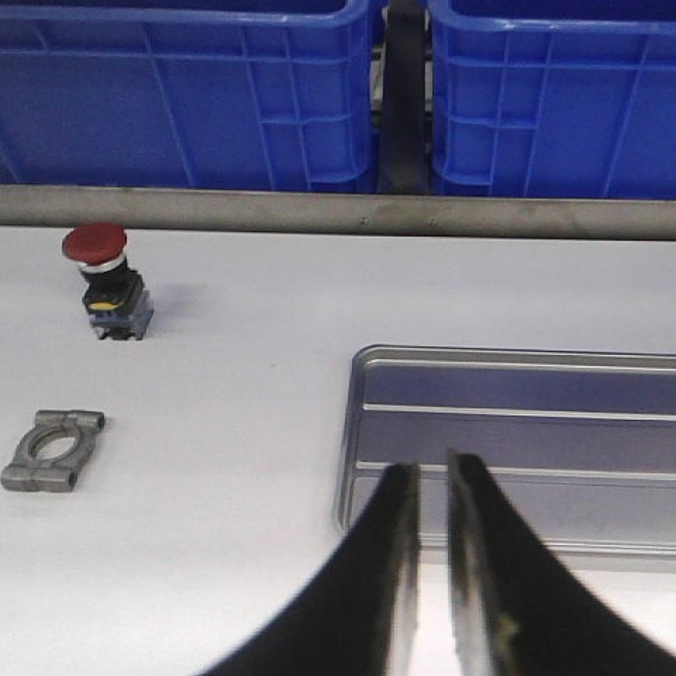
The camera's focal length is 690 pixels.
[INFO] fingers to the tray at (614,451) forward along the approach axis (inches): 10
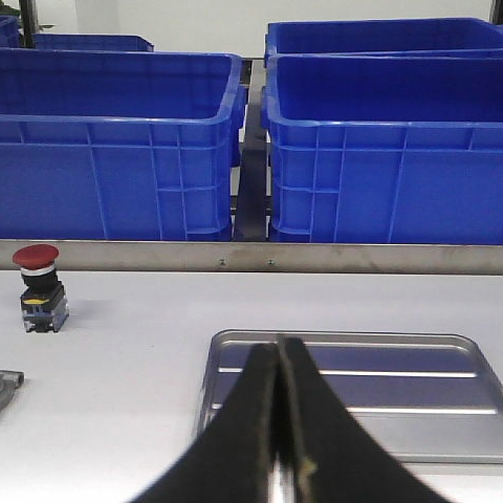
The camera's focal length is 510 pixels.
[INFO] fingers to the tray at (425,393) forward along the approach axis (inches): 10
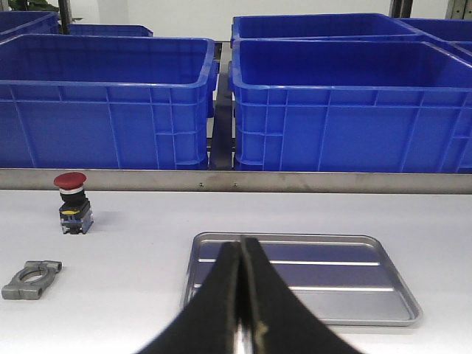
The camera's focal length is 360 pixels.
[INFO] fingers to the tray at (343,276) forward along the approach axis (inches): 10
